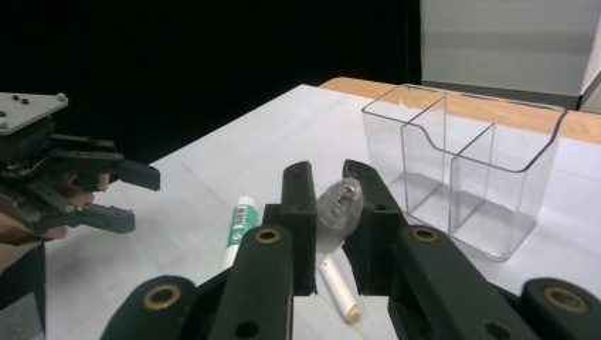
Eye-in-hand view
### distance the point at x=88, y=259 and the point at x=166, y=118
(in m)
0.625 metres.

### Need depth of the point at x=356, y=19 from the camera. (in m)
1.309 metres.

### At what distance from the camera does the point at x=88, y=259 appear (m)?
0.347 metres.

